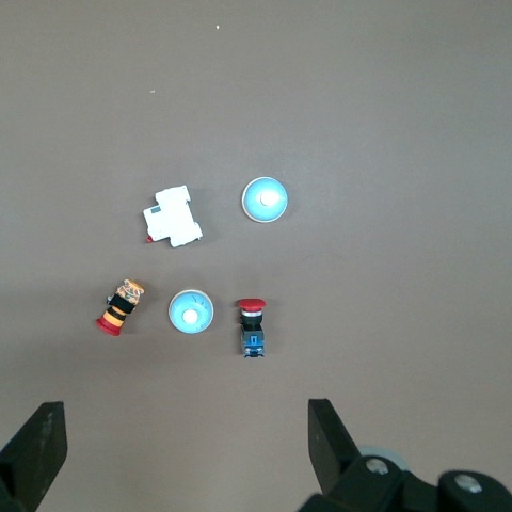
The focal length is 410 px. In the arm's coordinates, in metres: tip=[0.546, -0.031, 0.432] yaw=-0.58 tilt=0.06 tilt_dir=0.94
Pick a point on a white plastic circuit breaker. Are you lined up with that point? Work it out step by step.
White plastic circuit breaker: at (170, 219)
Going straight down, the gripper lands at: (202, 282)
Error right in the picture ≈ -0.041 m
Error up in the picture ≈ 0.090 m
Picture right, in the arm's axes = (cos(yaw), sin(yaw)) = (cos(-0.58), sin(-0.58)) = (0.836, -0.548)
Picture up, in the arm's axes = (-sin(yaw), cos(yaw)) = (0.548, 0.836)
Move = error right × picture right + error up × picture up = -0.041 × (0.836, -0.548) + 0.090 × (0.548, 0.836) = (0.015, 0.098) m
New position = tip + move = (0.546, -0.031) + (0.015, 0.098) = (0.561, 0.067) m
Length of the move = √(0.015² + 0.098²) = 0.099 m
Lined up (within 0.02 m)? 0.099 ≥ 0.02, so no
